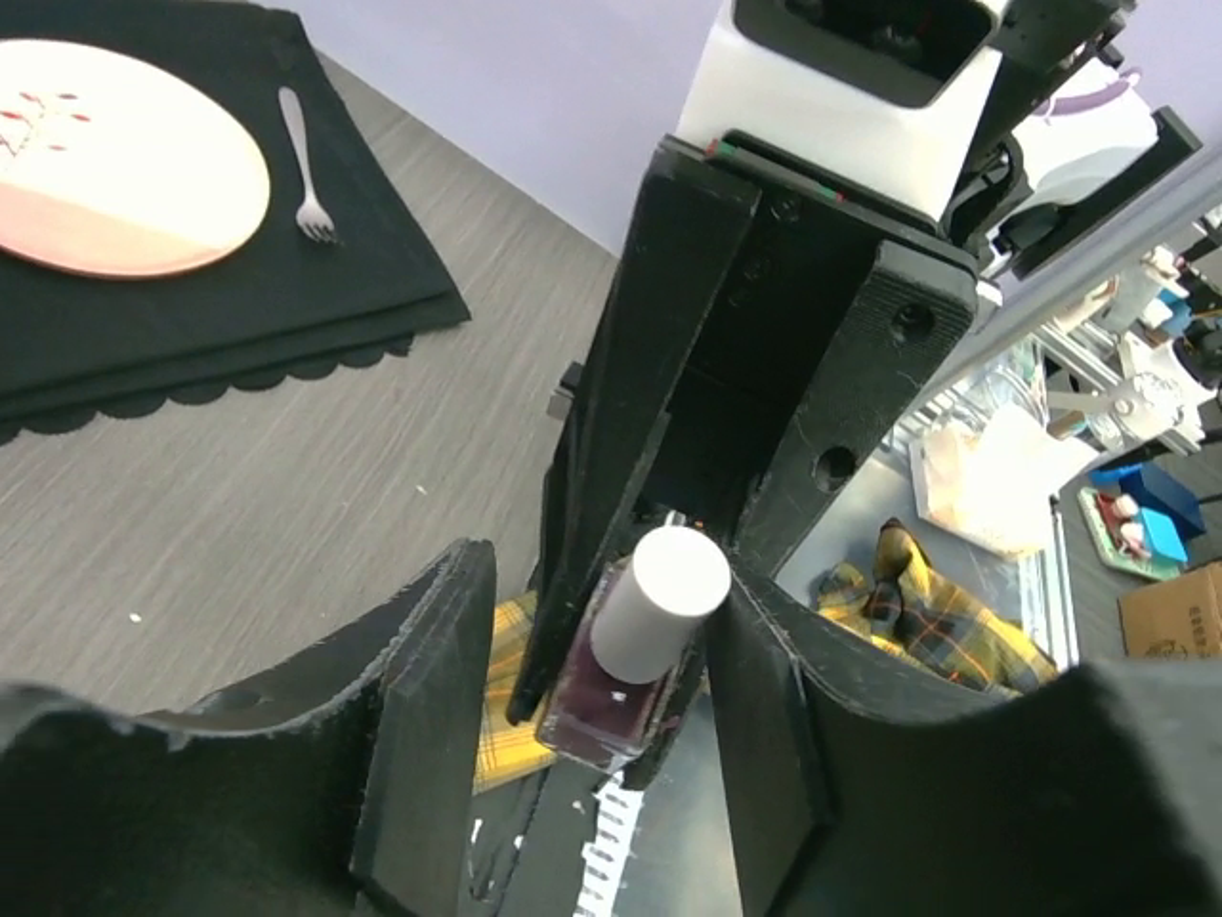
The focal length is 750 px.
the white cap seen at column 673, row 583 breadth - 1.4 cm
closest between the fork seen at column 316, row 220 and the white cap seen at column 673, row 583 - the white cap
